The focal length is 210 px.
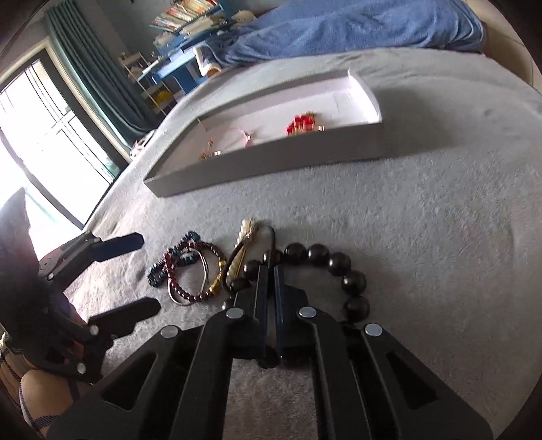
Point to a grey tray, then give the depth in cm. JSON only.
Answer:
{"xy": [271, 162], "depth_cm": 18.6}

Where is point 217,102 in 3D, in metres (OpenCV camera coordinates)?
(-0.146, -0.342, 0.511)

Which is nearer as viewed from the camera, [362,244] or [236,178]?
[362,244]

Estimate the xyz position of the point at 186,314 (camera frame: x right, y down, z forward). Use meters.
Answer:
(-0.063, 0.070, 0.139)

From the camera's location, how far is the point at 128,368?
45 mm

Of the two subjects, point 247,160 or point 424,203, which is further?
point 247,160

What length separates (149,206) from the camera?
0.911ft

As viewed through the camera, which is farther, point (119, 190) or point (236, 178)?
point (119, 190)

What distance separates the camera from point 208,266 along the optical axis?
0.525 ft

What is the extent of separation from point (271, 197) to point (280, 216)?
2.6cm

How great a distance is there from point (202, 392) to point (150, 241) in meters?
0.22

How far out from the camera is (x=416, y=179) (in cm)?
13.1

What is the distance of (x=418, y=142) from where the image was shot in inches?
5.94

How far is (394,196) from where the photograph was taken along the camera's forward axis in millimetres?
132

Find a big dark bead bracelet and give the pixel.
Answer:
(341, 267)

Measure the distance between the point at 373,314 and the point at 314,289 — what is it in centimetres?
3.9

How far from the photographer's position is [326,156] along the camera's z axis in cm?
17.0

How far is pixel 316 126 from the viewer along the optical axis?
0.727ft

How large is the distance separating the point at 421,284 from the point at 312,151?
132mm
